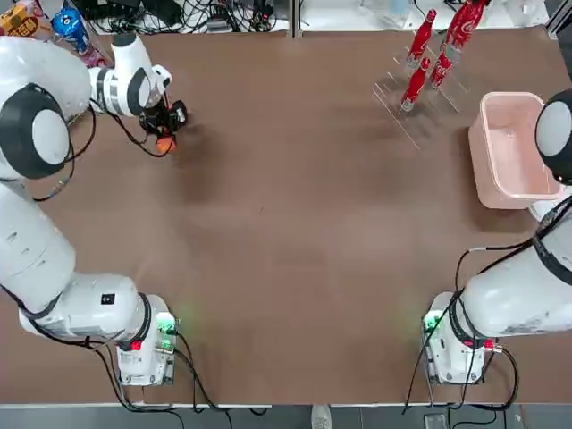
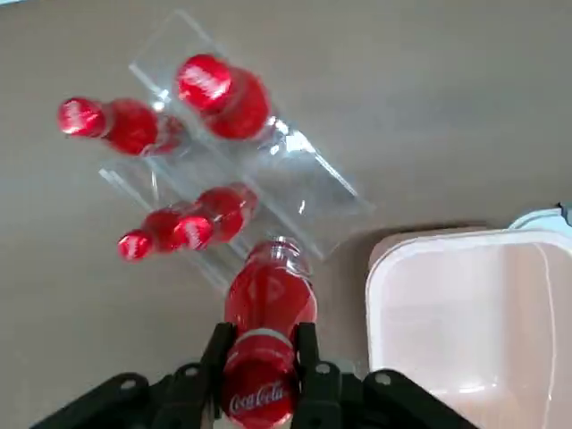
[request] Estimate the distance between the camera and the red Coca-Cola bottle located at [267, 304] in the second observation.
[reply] approximately 6.3 inches
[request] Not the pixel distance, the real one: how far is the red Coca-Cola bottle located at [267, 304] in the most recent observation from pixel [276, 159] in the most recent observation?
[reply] approximately 14.4 inches
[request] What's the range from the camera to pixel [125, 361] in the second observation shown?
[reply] approximately 22.7 inches
